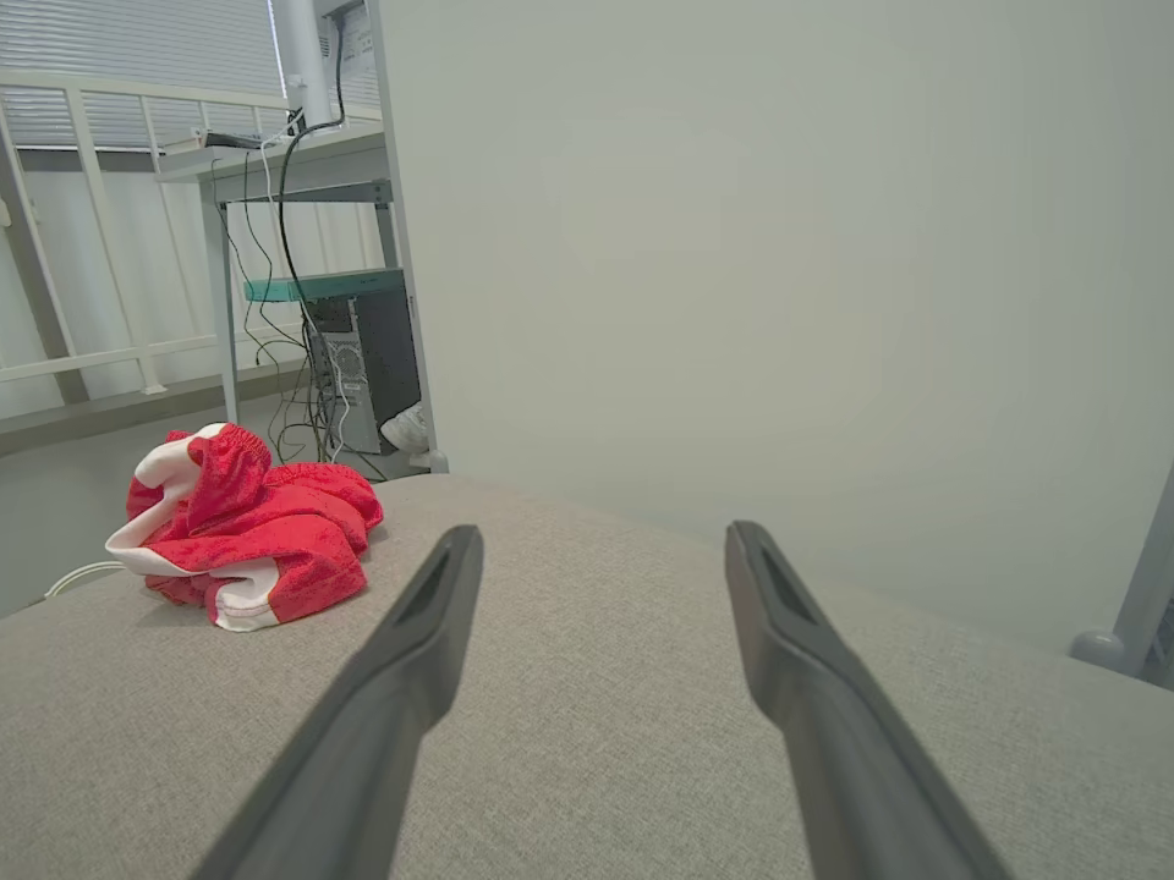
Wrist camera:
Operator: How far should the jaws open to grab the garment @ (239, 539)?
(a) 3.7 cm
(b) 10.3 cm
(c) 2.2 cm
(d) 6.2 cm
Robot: b
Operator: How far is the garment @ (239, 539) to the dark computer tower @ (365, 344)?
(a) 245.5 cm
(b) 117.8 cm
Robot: b
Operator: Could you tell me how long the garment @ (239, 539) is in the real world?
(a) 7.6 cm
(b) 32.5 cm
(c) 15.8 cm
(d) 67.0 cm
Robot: c
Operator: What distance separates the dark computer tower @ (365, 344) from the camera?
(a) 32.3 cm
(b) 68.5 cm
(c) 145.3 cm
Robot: c
